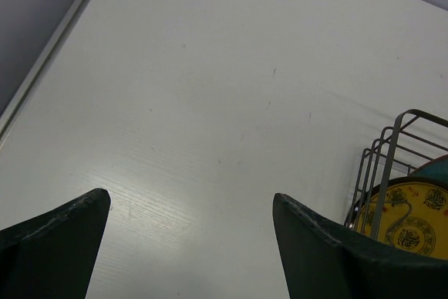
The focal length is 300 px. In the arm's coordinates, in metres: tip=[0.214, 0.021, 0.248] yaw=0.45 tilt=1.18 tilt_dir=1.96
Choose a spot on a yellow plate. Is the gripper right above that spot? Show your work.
Yellow plate: at (419, 232)
Where the gripper would land: (166, 232)
Error right in the picture ≈ 0.280 m
Error up in the picture ≈ -0.001 m
Picture right, in the arm's axes = (cos(yaw), sin(yaw)) = (cos(0.45), sin(0.45)) = (0.900, 0.435)
Picture up, in the arm's axes = (-sin(yaw), cos(yaw)) = (-0.435, 0.900)
Move = error right × picture right + error up × picture up = 0.280 × (0.900, 0.435) + (-0.001) × (-0.435, 0.900) = (0.252, 0.121) m
Target = tip + move = (0.214, 0.021) + (0.252, 0.121) = (0.466, 0.142) m
Distance to move = √(0.252² + 0.121²) = 0.280 m
Lined up (within 0.02 m)? 0.280 ≥ 0.02, so no
